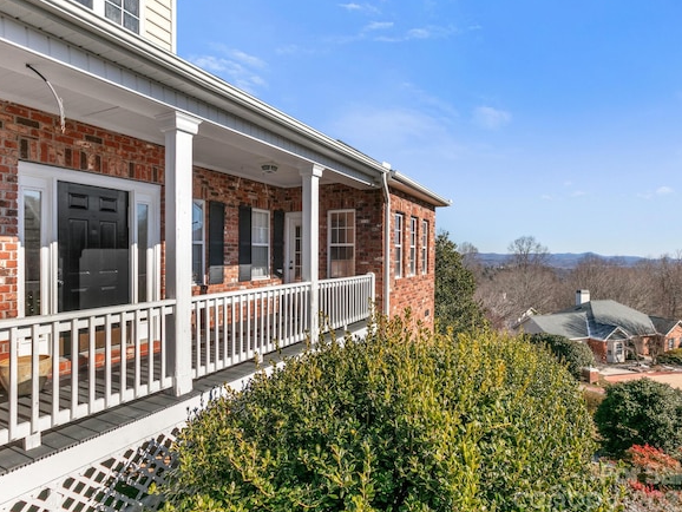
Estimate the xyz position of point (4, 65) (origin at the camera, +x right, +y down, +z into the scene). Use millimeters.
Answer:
(-2541, -1439, 2939)

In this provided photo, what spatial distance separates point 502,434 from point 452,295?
17.5m

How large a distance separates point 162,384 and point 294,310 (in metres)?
2.32

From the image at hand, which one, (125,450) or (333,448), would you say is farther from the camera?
(125,450)

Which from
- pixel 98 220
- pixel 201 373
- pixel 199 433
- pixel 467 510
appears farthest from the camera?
pixel 98 220

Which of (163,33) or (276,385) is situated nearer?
(276,385)

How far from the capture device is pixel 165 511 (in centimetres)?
242

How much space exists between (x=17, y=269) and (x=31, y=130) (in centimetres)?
145

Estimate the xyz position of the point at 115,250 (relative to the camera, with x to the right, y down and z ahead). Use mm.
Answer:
(-2944, -73, 5109)

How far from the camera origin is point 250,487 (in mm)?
2668

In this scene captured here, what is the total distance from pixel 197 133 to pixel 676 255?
210 feet

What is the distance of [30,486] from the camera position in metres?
2.60

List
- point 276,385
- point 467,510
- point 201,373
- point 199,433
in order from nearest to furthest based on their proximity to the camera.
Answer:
point 467,510 < point 199,433 < point 276,385 < point 201,373

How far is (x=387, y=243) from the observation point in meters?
8.14

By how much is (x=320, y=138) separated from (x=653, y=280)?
58.2 metres

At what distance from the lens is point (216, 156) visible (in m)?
5.99

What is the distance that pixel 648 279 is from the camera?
4818cm

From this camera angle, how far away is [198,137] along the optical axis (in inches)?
191

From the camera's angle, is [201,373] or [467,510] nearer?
[467,510]

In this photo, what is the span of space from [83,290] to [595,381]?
82.9ft

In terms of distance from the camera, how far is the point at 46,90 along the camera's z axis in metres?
3.61

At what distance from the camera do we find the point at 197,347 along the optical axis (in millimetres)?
4060

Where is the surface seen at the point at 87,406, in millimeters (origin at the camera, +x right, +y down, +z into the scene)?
(-1983, 1177, 3098)
